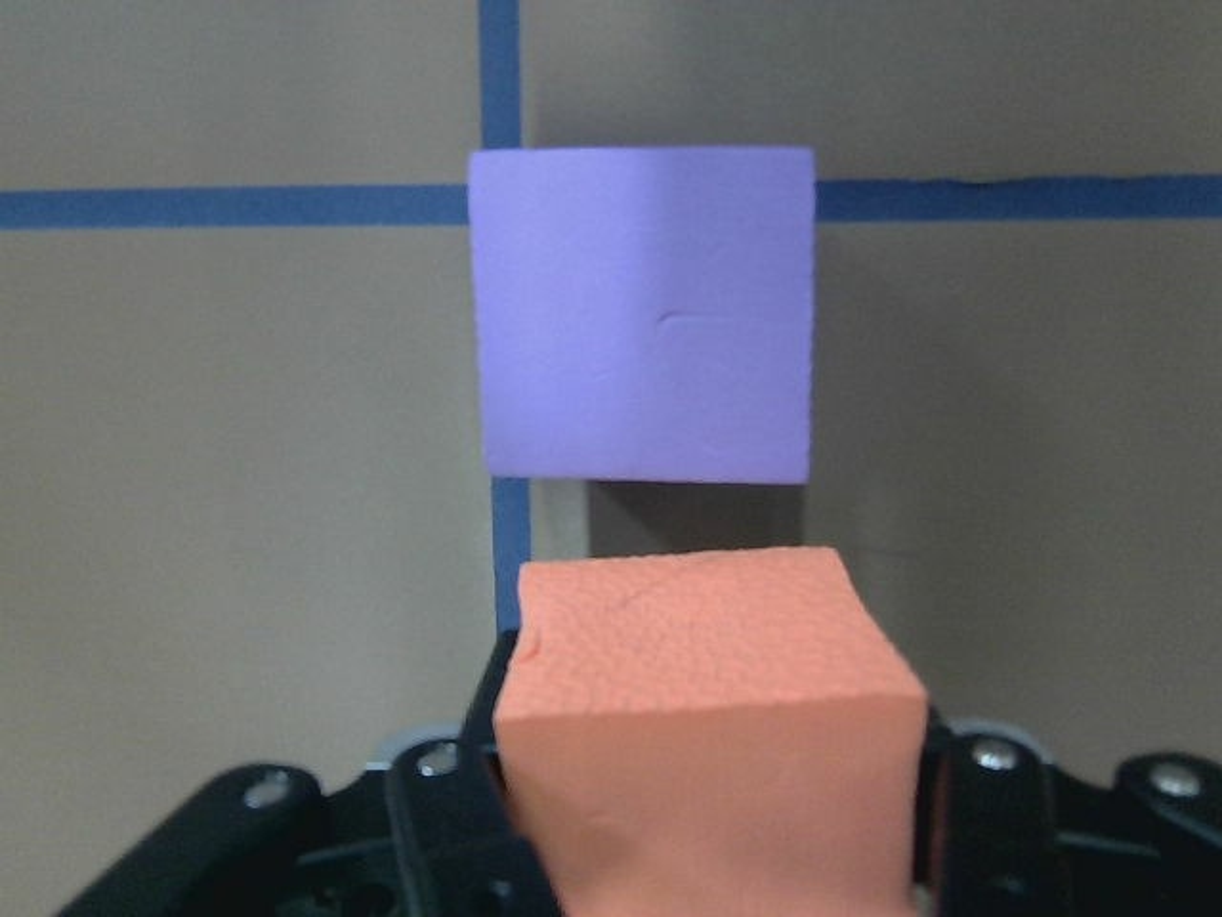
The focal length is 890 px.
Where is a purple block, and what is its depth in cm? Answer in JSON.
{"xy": [646, 314], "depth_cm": 16.0}
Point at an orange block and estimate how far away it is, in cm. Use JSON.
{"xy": [711, 738], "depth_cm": 11.5}
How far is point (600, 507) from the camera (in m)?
0.232
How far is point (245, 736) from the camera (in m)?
0.255
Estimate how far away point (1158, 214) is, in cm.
20.7
